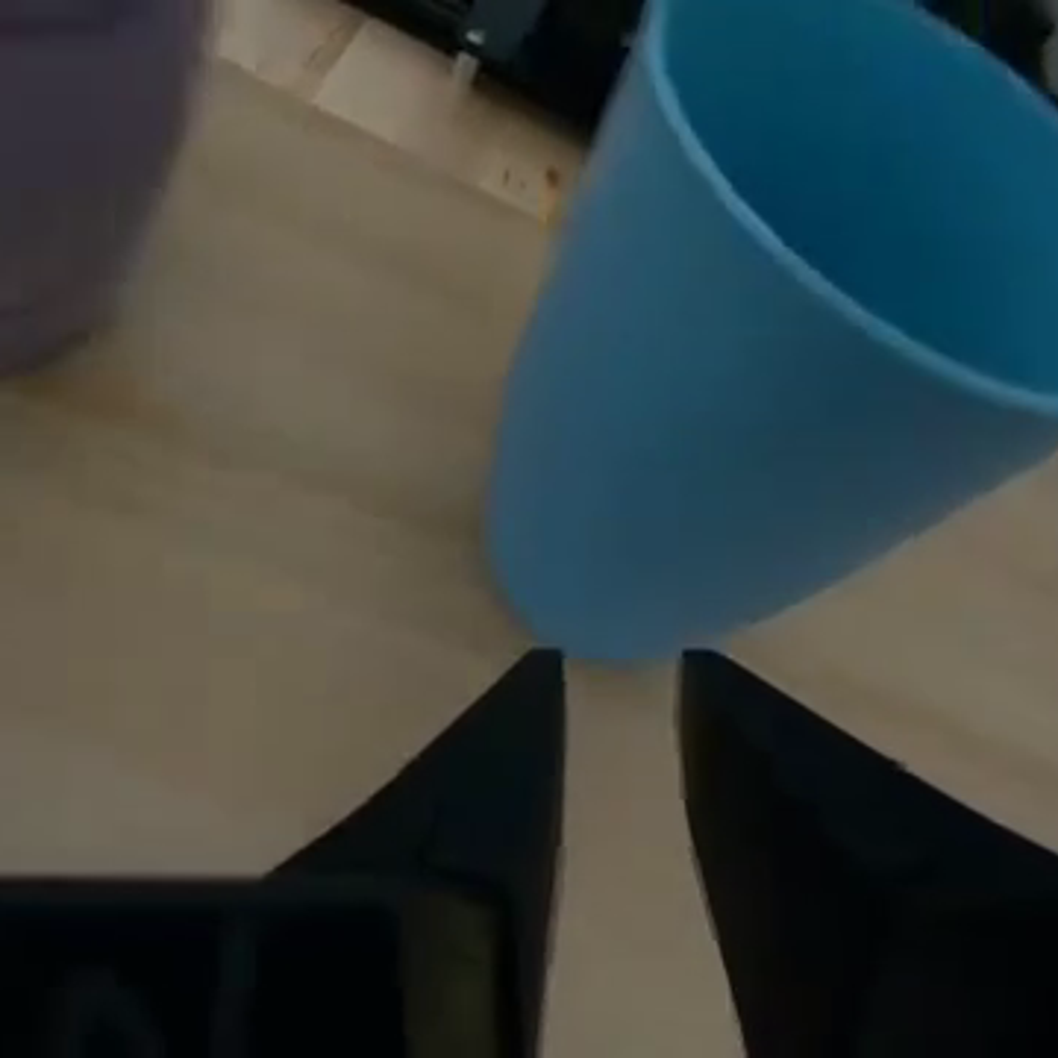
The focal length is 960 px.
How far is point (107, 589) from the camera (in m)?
0.150
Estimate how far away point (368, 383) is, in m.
0.186
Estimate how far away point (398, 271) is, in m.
0.203
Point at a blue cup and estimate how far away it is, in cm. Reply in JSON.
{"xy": [853, 310], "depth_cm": 9.8}
